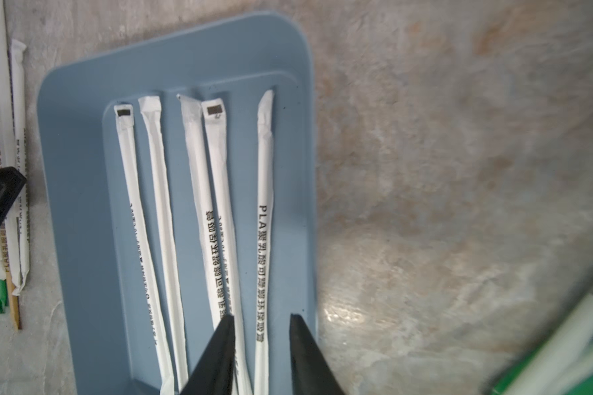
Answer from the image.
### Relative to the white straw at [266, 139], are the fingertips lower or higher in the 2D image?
Lower

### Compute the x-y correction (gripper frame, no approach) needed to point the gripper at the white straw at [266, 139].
0.4 cm to the left / 5.7 cm up

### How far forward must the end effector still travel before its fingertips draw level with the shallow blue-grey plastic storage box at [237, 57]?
About 8.8 cm

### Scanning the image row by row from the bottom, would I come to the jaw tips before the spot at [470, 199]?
Yes

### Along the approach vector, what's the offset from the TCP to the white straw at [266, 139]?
About 8.0 cm

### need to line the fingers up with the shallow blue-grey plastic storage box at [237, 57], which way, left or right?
Left

